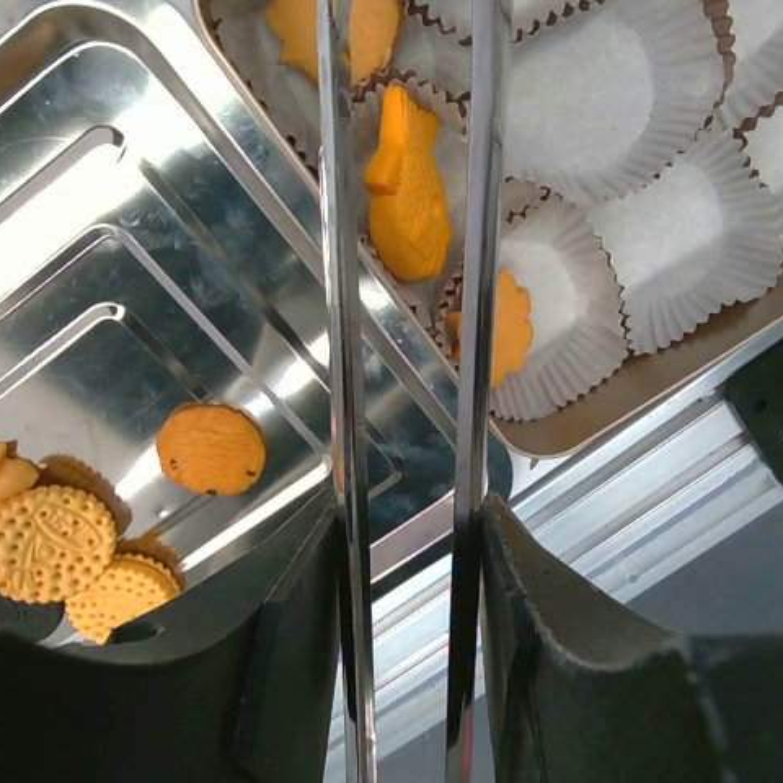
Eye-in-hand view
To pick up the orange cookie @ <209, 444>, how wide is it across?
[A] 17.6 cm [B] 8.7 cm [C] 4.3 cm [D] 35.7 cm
[C]

